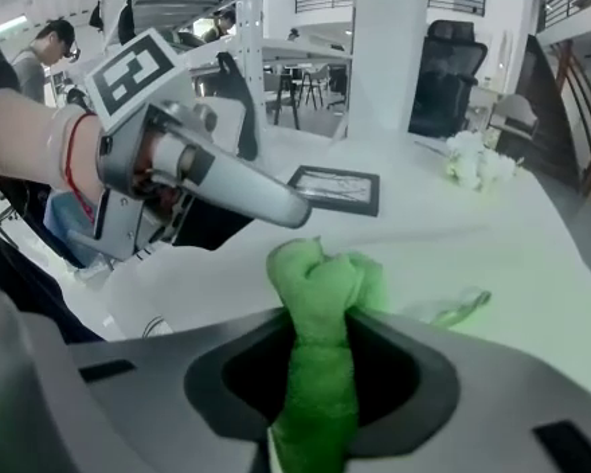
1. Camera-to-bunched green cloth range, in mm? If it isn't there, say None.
97 millimeters
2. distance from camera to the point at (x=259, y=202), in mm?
129 millimeters
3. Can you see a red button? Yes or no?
no
